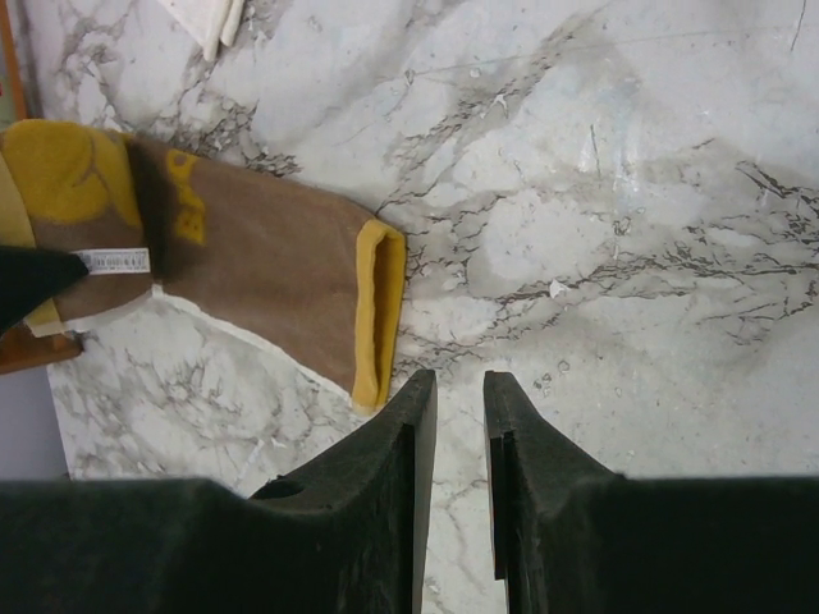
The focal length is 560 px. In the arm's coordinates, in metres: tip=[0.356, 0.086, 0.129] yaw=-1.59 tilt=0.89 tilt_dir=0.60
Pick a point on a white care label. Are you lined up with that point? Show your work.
White care label: pixel (105, 261)
Spot straight below the gripper: (625, 311)
Gap right in the image ≈ -0.305 m
Gap up in the image ≈ 0.014 m
Image right, in the arm's axes = (cos(yaw), sin(yaw)) = (cos(-1.59), sin(-1.59)) = (-0.019, -1.000)
Image up, in the arm's axes = (-sin(yaw), cos(yaw)) = (1.000, -0.019)
Move = gap right × image right + gap up × image up = -0.305 × (-0.019, -1.000) + 0.014 × (1.000, -0.019) = (0.020, 0.305) m
Target = tip + move = (0.356, 0.086) + (0.020, 0.305) = (0.376, 0.391) m
Distance to move = √(0.020² + 0.305²) = 0.306 m
Lined up (within 0.02 m)? 0.306 ≥ 0.02, so no
